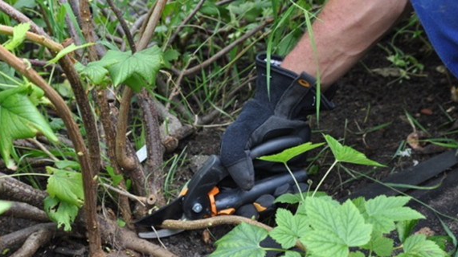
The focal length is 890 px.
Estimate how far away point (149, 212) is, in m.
1.067
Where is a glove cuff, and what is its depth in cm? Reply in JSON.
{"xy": [287, 90], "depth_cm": 107.2}
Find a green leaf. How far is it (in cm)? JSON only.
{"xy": [234, 255], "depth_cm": 84.0}
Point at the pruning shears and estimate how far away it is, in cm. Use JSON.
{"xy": [226, 192], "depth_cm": 107.8}
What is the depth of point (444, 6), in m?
0.932
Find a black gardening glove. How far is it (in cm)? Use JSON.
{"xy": [269, 116], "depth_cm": 108.0}
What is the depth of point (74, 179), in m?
0.928
